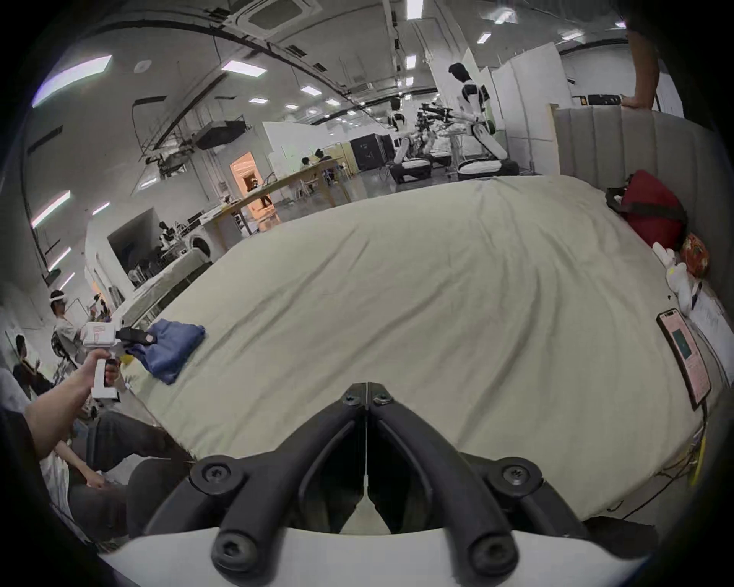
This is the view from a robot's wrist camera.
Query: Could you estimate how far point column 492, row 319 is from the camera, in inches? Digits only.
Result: 9.7
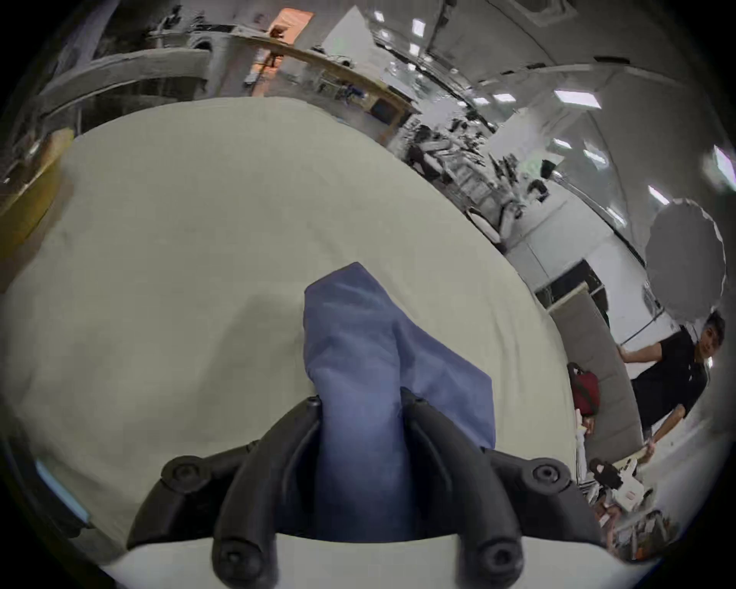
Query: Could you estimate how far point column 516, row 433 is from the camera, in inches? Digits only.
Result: 10.4
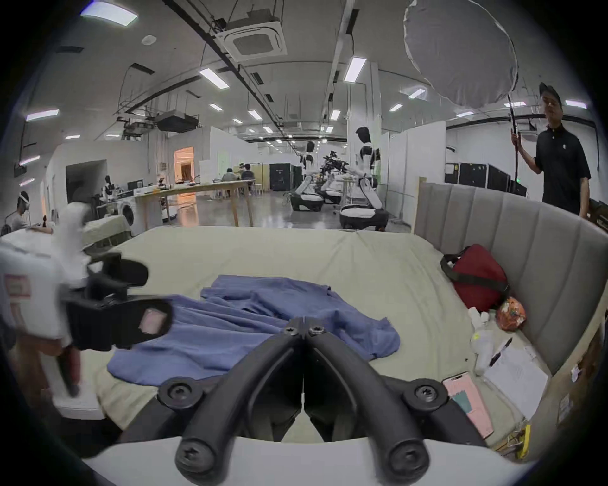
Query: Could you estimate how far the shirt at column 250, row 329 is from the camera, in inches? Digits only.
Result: 14.2
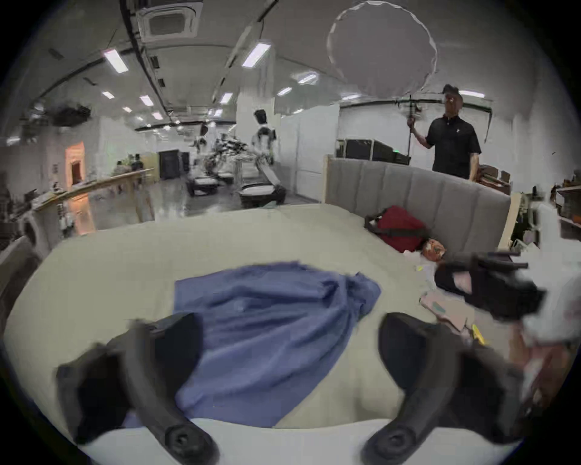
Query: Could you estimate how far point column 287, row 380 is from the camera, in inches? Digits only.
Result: 8.2
